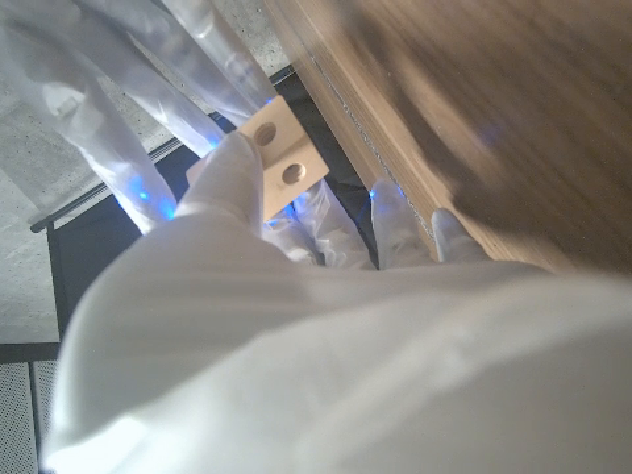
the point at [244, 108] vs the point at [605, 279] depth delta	9 cm
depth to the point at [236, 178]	9 cm
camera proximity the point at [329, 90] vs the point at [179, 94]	the point at [179, 94]
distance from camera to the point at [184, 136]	18 cm
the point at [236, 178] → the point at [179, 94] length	11 cm
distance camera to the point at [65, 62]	14 cm
